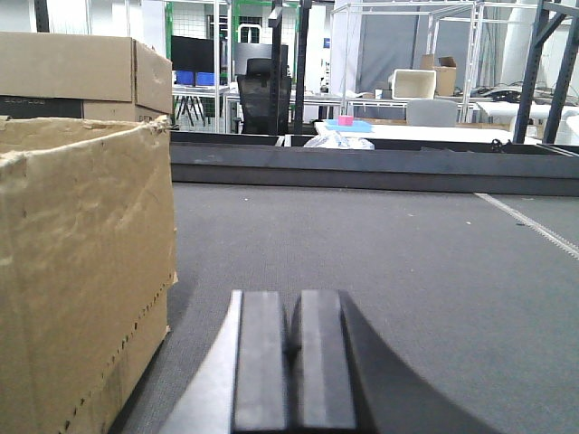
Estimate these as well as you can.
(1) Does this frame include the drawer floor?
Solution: Nope.
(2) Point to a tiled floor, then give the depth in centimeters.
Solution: Tiled floor not found.
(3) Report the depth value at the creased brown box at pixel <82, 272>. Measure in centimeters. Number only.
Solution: 24.5
